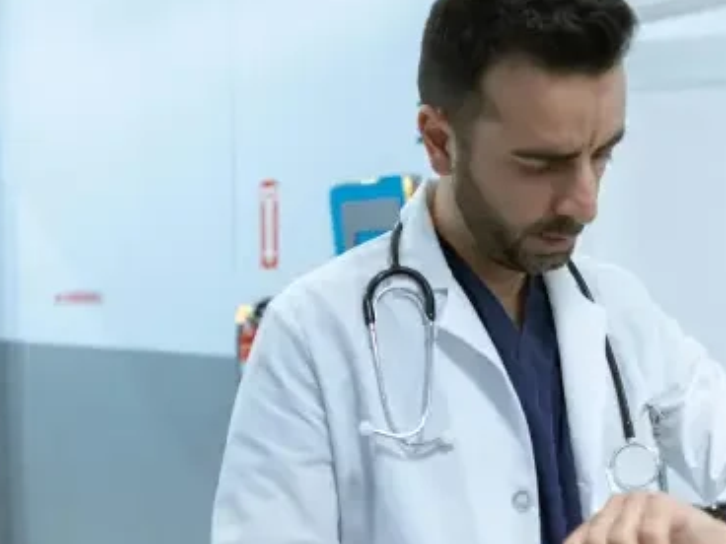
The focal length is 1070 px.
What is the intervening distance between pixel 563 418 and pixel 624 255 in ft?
4.99

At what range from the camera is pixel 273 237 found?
323cm

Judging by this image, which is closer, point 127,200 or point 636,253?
point 636,253

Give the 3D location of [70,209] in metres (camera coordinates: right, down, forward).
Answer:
(-1.15, -0.24, 4.19)

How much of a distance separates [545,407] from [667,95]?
1589 millimetres

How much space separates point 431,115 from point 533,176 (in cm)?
12

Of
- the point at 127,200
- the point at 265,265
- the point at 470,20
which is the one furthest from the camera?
the point at 127,200

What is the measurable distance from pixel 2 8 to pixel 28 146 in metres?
0.63

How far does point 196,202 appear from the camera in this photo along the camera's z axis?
354cm

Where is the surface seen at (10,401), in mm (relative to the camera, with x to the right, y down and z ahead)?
(-1512, 555, 4548)

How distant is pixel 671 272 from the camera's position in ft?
7.87

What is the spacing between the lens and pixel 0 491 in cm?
453

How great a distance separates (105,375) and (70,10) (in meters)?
1.42

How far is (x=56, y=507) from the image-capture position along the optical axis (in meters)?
4.27

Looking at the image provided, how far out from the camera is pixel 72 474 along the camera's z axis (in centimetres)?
417

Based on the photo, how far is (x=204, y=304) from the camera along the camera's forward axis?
350cm

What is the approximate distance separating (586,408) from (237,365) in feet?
7.86

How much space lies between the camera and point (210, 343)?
11.4 feet

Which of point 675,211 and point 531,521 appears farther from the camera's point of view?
point 675,211

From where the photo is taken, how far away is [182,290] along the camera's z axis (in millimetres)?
3600

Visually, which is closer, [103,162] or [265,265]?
[265,265]

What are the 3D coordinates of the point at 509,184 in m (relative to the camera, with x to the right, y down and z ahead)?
(0.12, -0.07, 0.91)

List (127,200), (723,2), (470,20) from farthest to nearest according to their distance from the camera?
(127,200)
(723,2)
(470,20)
